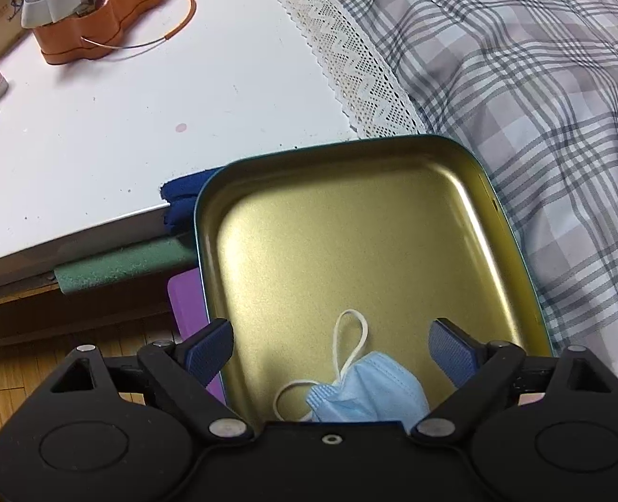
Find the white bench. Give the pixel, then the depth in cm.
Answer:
[140, 98], 28.8 cm

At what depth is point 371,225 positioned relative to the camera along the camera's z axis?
0.24 meters

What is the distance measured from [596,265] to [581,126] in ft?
0.36

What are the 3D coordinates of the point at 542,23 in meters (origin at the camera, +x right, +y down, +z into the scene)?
(0.222, -0.222, 0.235)

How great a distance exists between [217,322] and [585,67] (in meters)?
0.35

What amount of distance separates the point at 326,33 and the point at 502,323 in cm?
32.0

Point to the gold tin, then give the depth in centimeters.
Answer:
(472,197), 24.2 centimeters

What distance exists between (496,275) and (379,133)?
0.15 metres

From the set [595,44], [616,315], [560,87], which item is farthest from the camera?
[595,44]

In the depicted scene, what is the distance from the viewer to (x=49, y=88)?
0.29 meters

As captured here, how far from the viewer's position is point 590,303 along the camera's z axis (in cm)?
17.1

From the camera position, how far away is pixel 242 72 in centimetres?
30.4

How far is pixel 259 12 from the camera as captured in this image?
34.3 cm

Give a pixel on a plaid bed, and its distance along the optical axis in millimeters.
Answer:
[520,51], 222 millimeters

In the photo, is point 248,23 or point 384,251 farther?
point 248,23

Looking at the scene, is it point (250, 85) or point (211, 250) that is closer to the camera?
point (211, 250)

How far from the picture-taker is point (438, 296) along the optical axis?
224 mm

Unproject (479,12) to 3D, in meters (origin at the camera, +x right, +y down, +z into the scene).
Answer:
(0.151, -0.217, 0.241)

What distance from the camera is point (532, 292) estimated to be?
197 millimetres

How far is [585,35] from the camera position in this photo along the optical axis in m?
0.23

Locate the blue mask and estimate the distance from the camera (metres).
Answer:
(368, 389), 0.161 metres
